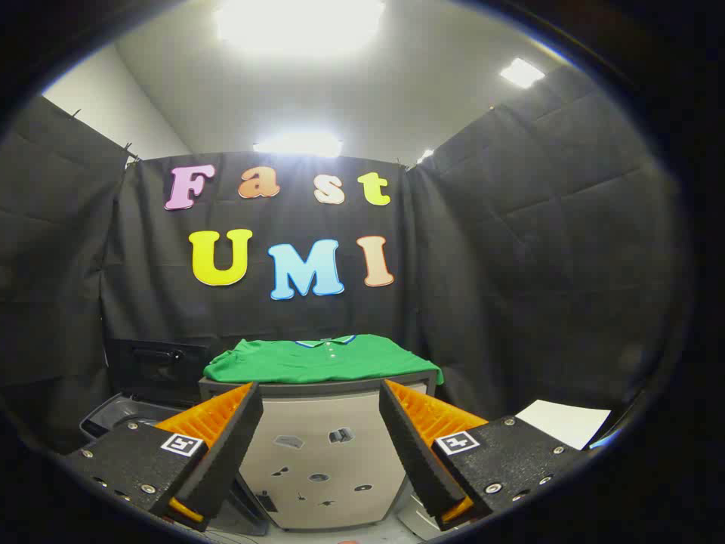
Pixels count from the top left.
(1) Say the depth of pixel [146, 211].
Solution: 88.3 centimetres.
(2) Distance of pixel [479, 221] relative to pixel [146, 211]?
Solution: 162.4 centimetres.
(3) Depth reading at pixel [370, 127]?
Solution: 241.6 centimetres.
